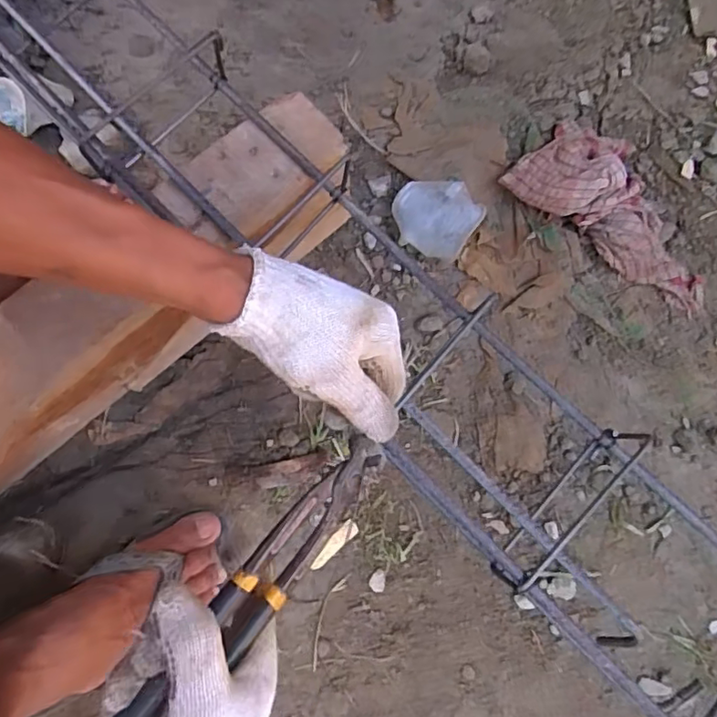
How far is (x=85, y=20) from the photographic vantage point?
0.69 m

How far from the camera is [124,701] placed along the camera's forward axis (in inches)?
11.90

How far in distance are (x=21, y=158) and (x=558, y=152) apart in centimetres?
53.4

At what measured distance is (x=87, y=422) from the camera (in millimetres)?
573

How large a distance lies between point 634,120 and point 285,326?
577 mm

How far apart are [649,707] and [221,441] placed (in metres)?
0.41

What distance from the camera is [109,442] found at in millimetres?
572

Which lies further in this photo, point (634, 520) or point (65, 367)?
point (634, 520)

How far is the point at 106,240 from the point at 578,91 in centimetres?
61.7

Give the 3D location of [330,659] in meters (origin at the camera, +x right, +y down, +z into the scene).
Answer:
(-0.026, 0.280, 0.550)

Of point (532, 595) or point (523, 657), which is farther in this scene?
point (523, 657)

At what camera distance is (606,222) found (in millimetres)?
622

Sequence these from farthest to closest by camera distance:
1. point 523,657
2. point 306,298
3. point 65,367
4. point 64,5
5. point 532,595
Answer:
point 64,5 > point 523,657 > point 65,367 > point 532,595 > point 306,298

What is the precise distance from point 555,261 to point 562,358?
108 millimetres

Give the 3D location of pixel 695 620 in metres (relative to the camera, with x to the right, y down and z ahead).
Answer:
(0.325, 0.252, 0.573)

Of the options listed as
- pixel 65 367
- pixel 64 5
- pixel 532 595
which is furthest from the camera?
pixel 64 5

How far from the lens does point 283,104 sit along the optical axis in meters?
0.50

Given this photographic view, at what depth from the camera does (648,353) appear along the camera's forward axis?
24.65 inches

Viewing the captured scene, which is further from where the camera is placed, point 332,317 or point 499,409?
point 499,409

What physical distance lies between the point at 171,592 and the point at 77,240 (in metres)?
0.19

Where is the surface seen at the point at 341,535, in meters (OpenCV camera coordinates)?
(-0.017, 0.174, 0.578)

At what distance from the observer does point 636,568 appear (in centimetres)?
57.7

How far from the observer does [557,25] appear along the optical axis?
0.71 meters
